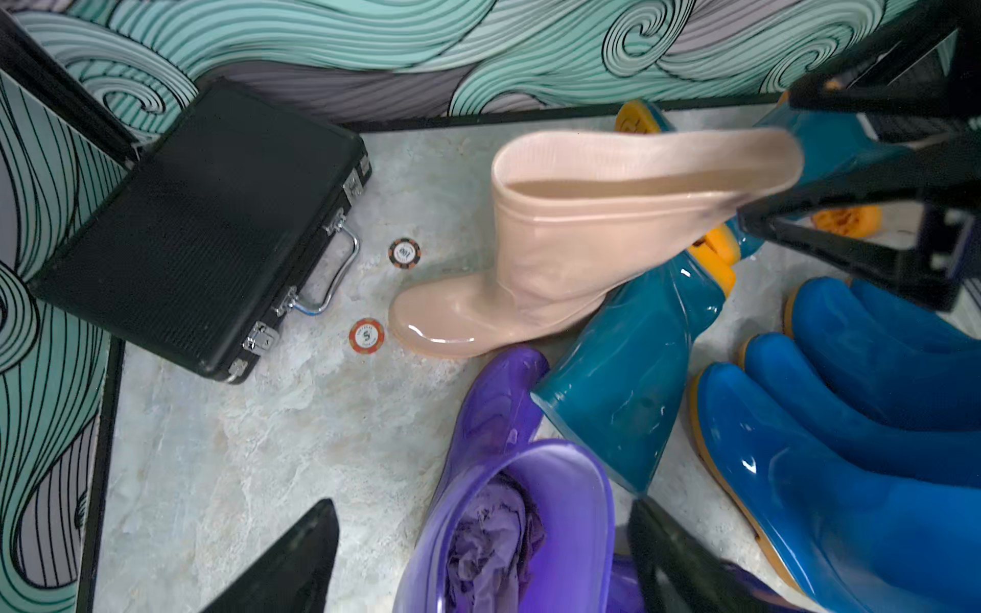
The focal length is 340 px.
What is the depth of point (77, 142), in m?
0.427
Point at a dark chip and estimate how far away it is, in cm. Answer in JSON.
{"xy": [404, 253], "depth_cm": 44.2}
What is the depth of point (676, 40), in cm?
49.9
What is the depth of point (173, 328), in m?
0.334
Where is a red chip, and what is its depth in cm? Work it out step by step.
Position in the image: (365, 334)
Edge pixels: (353, 349), (379, 323)
Size in the image = √((379 - 353)² + (349 - 323)²) = 37 px
Physical size ≈ 4.1 cm
Depth = focal length · physical size / size in the image = 340 · 4.1 / 37 = 37.7 cm
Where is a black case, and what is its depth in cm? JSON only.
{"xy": [202, 222], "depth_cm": 36.9}
